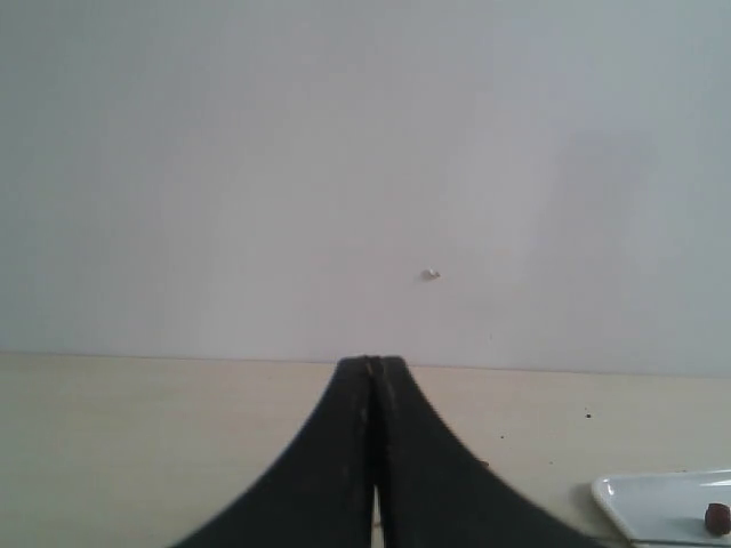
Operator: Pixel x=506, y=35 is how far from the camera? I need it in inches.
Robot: 23.8 in
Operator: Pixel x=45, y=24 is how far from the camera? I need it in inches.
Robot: 22.3 in
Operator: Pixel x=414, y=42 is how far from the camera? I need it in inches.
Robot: 23.5 in
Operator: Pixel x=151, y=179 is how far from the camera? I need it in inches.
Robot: 24.5 in
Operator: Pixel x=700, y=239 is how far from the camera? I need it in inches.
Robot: 27.3 in
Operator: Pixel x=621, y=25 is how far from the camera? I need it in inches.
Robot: 24.0 in
